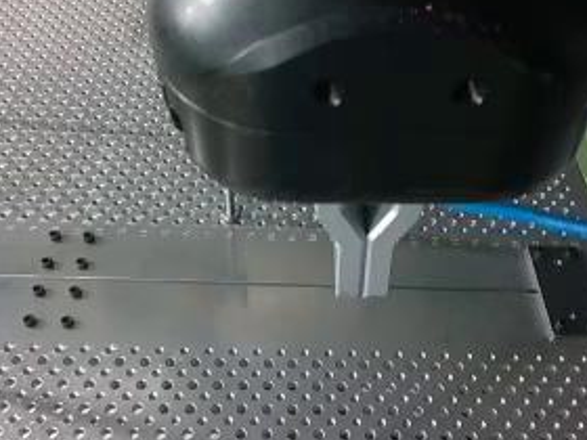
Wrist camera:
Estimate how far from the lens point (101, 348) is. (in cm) 52.5 centimeters
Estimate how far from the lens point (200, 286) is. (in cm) 57.0 centimeters
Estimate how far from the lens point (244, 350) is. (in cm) 52.9 centimeters
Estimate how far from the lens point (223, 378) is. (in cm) 51.2 centimeters
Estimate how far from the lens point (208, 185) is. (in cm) 64.9 centimeters
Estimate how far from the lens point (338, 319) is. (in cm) 55.4 centimeters
